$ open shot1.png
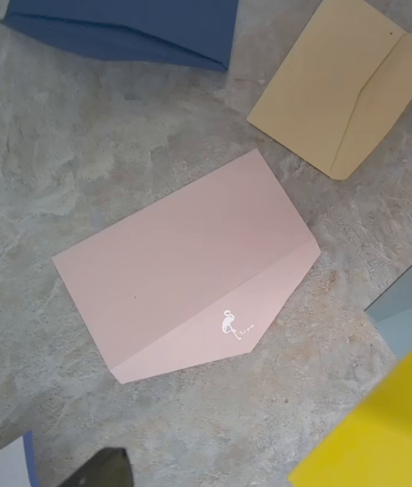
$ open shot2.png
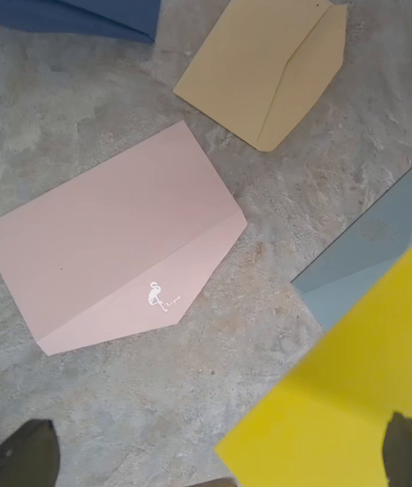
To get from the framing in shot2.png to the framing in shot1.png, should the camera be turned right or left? left
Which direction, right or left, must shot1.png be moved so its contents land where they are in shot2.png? left
